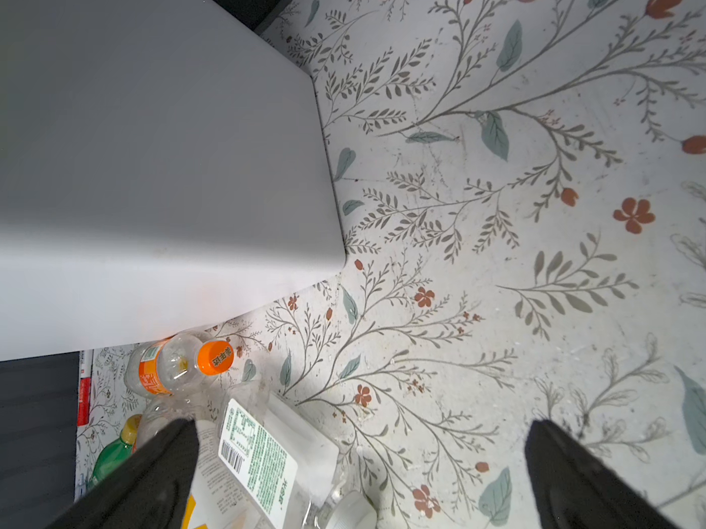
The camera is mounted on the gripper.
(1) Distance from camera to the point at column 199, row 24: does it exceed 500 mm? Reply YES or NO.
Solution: NO.
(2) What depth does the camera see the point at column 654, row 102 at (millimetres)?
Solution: 167
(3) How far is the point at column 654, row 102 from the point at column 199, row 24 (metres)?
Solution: 0.278
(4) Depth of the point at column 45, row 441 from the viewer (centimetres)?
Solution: 69.5
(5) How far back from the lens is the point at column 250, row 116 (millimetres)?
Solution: 242
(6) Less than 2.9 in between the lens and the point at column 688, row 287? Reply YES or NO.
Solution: NO.
